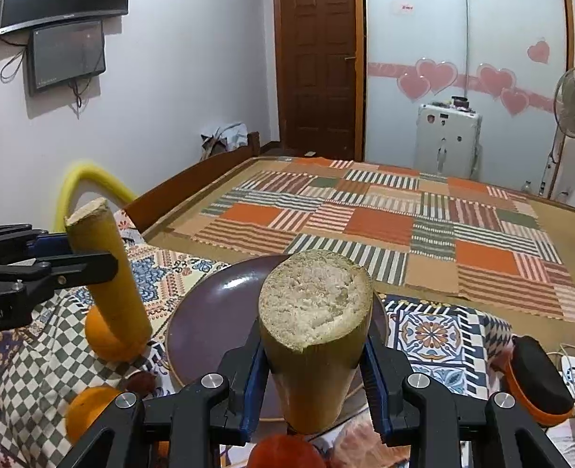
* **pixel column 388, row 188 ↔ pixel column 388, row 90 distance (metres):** 1.17
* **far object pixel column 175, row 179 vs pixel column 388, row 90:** pixel column 388, row 90
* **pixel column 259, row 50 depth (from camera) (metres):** 2.38
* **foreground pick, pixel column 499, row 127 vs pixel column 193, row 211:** pixel column 193, row 211
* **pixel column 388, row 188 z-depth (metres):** 1.00
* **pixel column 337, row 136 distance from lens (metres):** 2.64
